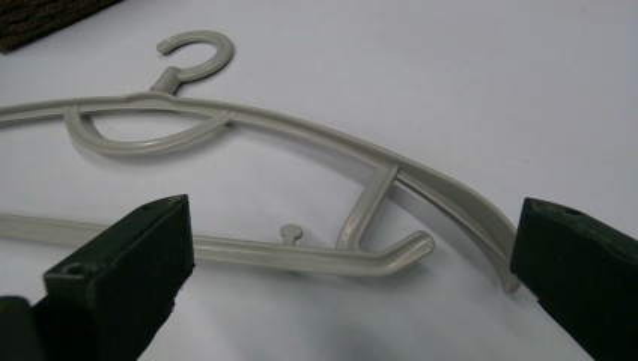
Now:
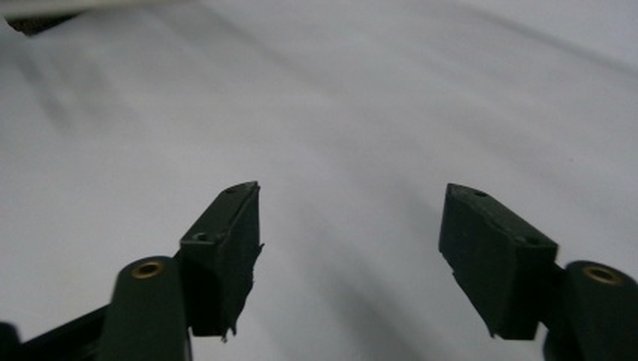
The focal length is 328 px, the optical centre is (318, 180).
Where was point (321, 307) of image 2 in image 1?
[287, 308]
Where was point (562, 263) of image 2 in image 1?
hidden
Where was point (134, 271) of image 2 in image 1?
on the gripper
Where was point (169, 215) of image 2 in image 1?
hidden
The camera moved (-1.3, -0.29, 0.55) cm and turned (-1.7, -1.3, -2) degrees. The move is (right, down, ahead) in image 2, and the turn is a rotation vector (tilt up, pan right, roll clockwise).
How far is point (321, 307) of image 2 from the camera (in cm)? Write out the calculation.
Match in image 1: (287, 308)
Lens distortion: small
Corrected for the turn = (287, 308) rotated by (1.7, 1.3, 2) degrees = (291, 296)
Shift in x = 291 − 321 = -30 px
Pixels from centre = 291 − 318 = -27 px
Depth = (focal length × move right − pixels from centre × move ahead) / shift = (328 × (-1.3) − (-27) × 0.55) / (-30) = (-426.4 − (-14.85)) / (-30) = -411.55 / (-30) = 13.7 cm
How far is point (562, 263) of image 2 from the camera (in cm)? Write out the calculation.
Match in image 1: hidden, so can't triangulate
Depth by eye ≈ 13.6 cm
